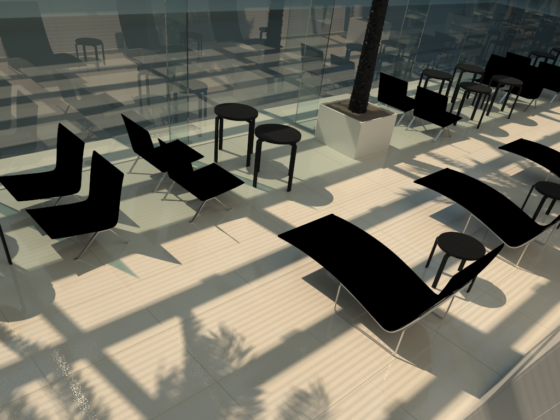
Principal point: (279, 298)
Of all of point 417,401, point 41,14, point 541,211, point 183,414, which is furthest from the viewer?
point 541,211

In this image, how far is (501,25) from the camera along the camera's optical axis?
499 inches

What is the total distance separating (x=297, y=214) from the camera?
6.68 m

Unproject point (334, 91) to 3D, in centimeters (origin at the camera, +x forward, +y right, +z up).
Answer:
(965, 110, 419)

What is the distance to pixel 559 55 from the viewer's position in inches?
603

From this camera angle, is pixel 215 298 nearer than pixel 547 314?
Yes

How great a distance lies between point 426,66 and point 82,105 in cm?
844

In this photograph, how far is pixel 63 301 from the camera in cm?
481

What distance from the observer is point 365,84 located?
26.7ft

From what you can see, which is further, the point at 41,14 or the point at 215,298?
the point at 41,14

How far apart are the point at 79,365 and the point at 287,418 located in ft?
6.21

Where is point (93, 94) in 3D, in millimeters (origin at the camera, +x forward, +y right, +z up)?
(6438, -2522, 2760)

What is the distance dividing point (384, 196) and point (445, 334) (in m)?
3.06

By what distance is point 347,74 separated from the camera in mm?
9639

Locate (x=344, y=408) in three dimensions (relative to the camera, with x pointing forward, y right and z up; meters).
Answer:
(4.18, 0.57, -0.96)

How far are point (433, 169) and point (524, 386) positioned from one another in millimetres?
6122

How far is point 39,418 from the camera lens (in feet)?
12.3

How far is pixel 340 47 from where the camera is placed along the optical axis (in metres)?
9.10

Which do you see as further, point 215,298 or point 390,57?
point 390,57

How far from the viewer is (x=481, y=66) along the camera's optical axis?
13.2 metres

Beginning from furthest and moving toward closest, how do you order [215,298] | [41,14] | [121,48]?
[121,48], [41,14], [215,298]

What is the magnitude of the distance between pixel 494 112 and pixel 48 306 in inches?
436

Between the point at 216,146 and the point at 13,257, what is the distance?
11.6ft
